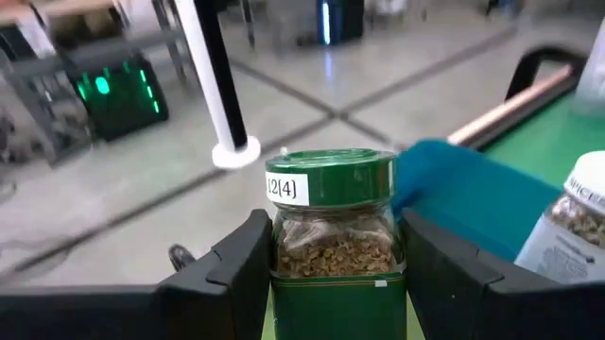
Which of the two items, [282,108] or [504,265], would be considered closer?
[504,265]

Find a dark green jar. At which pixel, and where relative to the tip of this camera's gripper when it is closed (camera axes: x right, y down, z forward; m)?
(331, 202), offset (-0.003, -0.011, -0.027)

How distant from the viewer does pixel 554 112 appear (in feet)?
1.310

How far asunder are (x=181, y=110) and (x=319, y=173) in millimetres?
2610

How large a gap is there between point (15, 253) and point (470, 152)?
6.511ft

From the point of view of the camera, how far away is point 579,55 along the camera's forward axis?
433mm

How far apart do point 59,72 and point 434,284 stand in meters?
2.564

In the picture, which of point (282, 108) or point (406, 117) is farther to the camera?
point (282, 108)

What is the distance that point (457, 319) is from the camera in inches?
2.63

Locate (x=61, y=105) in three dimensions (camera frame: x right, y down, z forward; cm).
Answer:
(-174.8, -48.4, 217.2)

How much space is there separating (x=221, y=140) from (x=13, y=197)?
1279mm

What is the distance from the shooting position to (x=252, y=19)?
129.08 inches

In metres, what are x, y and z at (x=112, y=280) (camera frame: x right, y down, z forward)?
(-0.819, 0.457, 1.290)

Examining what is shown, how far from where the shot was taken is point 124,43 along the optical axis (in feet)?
6.554

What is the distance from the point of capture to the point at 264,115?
7.252 feet

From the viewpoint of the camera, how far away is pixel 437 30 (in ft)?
11.085

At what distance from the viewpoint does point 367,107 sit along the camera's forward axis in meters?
2.173

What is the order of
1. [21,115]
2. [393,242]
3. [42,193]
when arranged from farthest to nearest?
[21,115], [42,193], [393,242]
